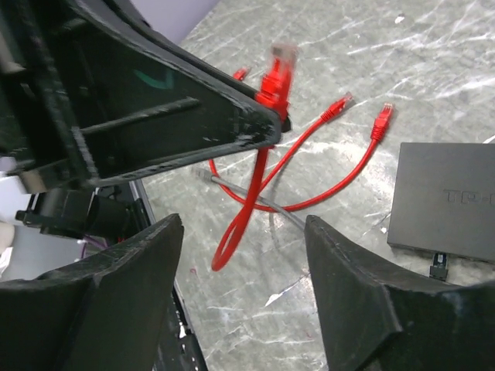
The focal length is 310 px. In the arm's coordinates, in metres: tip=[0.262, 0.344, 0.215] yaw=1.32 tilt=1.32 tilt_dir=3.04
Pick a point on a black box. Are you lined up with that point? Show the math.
Black box: pixel (444, 196)
Spot straight below the gripper: (350, 269)
Gap right in the picture ≈ 0.094 m
Gap up in the picture ≈ 0.052 m
Picture right, in the arm's axes = (cos(yaw), sin(yaw)) = (cos(1.32), sin(1.32)) = (0.248, 0.969)
Picture up, in the arm's axes = (-sin(yaw), cos(yaw)) = (-0.969, 0.248)
Move = gap right × picture right + gap up × picture up = 0.094 × (0.248, 0.969) + 0.052 × (-0.969, 0.248) = (-0.027, 0.104) m
New position = tip + move = (0.262, 0.344) + (-0.027, 0.104) = (0.235, 0.448) m
Distance to move = √((-0.027)² + 0.104²) = 0.107 m
Lined up (within 0.02 m)? 0.107 ≥ 0.02, so no
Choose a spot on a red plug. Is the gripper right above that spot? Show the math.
Red plug: pixel (382, 121)
Spot straight below the gripper: (350, 269)
Gap right in the picture ≈ 0.056 m
Gap up in the picture ≈ 0.149 m
Picture right, in the arm's axes = (cos(yaw), sin(yaw)) = (cos(1.32), sin(1.32)) = (0.248, 0.969)
Picture up, in the arm's axes = (-sin(yaw), cos(yaw)) = (-0.969, 0.248)
Move = gap right × picture right + gap up × picture up = 0.056 × (0.248, 0.969) + 0.149 × (-0.969, 0.248) = (-0.130, 0.091) m
New position = tip + move = (0.262, 0.344) + (-0.130, 0.091) = (0.132, 0.435) m
Distance to move = √((-0.130)² + 0.091²) = 0.159 m
Lined up (within 0.02 m)? 0.159 ≥ 0.02, so no
